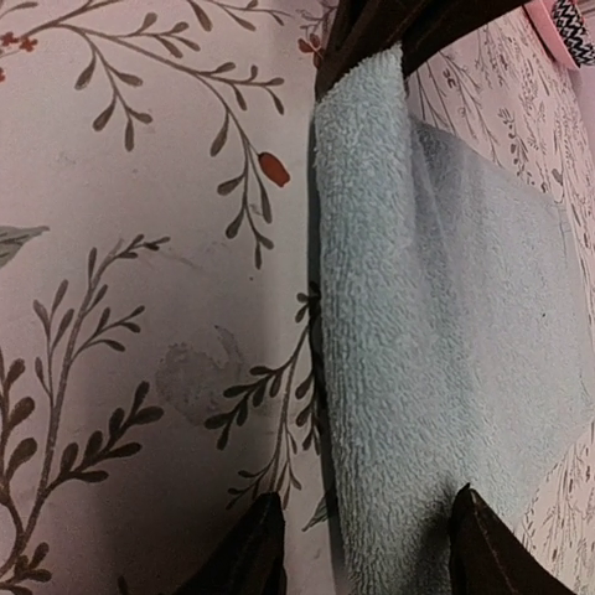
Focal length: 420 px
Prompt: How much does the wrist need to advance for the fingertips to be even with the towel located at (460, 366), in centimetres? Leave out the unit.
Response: 5.8

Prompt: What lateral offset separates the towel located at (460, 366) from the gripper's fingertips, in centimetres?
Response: right by 3.4

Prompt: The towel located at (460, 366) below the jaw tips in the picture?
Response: no

